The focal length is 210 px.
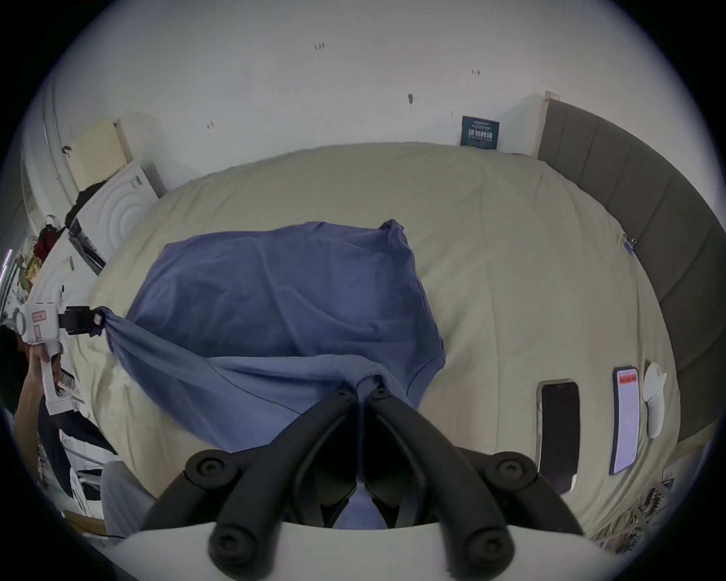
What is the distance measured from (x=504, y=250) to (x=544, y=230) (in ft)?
0.471

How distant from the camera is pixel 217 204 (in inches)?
20.66

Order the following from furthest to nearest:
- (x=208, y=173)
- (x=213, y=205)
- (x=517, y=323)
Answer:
(x=208, y=173), (x=213, y=205), (x=517, y=323)

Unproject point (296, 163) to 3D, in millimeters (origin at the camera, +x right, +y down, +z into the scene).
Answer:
(-231, -438, 637)

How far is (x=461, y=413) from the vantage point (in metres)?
0.181

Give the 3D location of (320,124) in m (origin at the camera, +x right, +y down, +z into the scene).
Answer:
(-0.186, -0.727, 0.744)

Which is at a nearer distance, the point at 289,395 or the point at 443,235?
the point at 289,395

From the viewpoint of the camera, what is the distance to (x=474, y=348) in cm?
21.9

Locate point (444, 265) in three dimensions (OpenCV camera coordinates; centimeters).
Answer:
(11.6, -3.6, 29.1)

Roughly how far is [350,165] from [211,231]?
1.377ft

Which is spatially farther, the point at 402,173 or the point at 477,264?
the point at 402,173

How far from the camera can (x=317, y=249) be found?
27.2 centimetres

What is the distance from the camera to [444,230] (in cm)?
33.5

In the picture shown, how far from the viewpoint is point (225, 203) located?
20.40 inches

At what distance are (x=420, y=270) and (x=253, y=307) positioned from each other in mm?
223

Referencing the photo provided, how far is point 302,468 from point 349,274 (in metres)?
0.215

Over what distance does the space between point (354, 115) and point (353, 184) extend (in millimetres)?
546

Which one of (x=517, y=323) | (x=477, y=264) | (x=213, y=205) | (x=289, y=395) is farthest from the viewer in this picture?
(x=213, y=205)

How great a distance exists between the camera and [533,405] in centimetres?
16.8

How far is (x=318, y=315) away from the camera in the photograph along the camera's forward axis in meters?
0.224

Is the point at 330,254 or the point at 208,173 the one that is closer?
the point at 330,254

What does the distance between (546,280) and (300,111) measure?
104.3cm

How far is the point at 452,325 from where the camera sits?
238 millimetres
